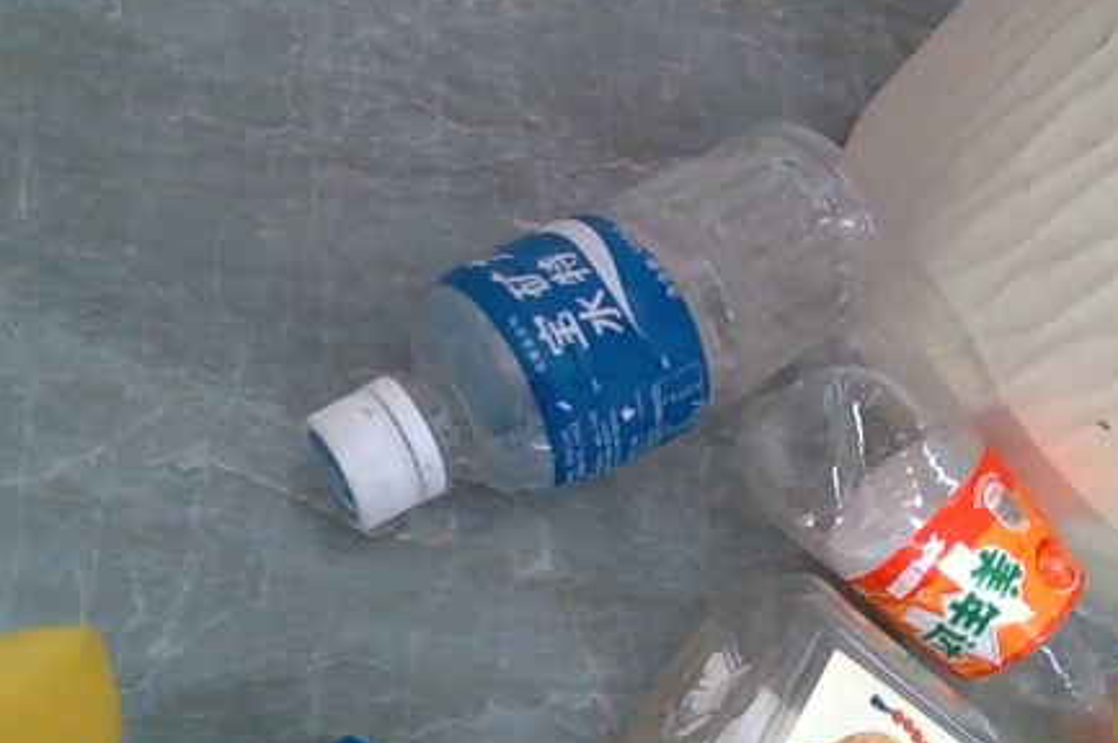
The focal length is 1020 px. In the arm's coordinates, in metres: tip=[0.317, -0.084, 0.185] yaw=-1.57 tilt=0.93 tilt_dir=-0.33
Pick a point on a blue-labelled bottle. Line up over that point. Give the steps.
Blue-labelled bottle: at (579, 349)
Spot straight below the gripper: (341, 718)
Gap right in the image ≈ 0.037 m
Gap up in the image ≈ 0.077 m
Image right, in the arm's axes = (cos(yaw), sin(yaw)) = (cos(-1.57), sin(-1.57)) = (0.001, -1.000)
Image up, in the arm's axes = (-sin(yaw), cos(yaw)) = (1.000, 0.001)
Move = gap right · image right + gap up · image up = 0.037 · (0.001, -1.000) + 0.077 · (1.000, 0.001) = (0.077, -0.037) m
Goal = tip + move = (0.317, -0.084) + (0.077, -0.037) = (0.394, -0.121) m
Distance to move = √(0.077² + (-0.037)²) = 0.085 m
Lined up to begin with (within 0.02 m)? 0.085 ≥ 0.02, so no
